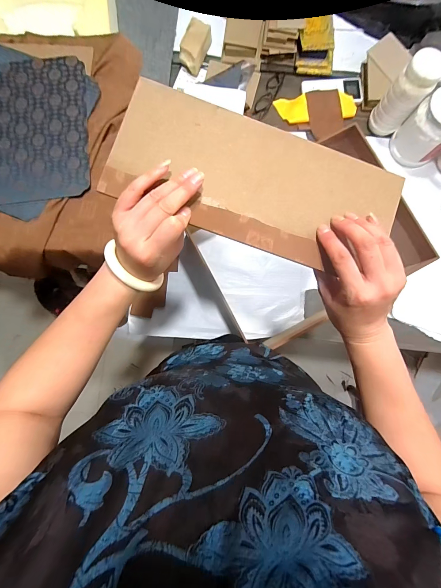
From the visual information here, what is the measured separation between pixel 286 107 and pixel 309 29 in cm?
17.5

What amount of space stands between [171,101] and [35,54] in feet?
1.634

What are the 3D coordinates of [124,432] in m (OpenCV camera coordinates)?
(-0.072, 0.103, 0.207)

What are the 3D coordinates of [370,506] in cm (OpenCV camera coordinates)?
(9.4, 13.3, 17.4)

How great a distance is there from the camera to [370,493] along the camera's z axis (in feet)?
0.594

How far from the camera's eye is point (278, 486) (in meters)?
0.169

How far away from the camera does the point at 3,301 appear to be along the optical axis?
4.951 feet

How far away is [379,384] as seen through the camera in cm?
32.6

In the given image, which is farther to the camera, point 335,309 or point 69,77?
point 69,77

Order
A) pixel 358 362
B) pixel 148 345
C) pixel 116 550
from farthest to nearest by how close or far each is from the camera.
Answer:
pixel 148 345 > pixel 358 362 > pixel 116 550

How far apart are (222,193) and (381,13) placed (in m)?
0.876

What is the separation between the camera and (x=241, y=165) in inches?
11.90

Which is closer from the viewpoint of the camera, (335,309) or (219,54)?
(335,309)

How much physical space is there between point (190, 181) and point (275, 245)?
109 mm

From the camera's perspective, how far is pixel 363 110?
74.0 cm

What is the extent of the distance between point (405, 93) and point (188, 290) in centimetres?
65.1

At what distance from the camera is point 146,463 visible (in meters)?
0.181

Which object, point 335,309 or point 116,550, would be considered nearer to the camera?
point 116,550

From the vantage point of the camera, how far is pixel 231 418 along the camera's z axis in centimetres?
22.7

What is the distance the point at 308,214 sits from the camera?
30.5cm

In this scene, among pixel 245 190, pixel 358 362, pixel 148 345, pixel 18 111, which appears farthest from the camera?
pixel 148 345

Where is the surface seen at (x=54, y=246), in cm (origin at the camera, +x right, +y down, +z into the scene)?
(-31.1, -8.8, 52.0)

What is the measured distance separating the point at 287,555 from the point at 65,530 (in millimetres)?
119
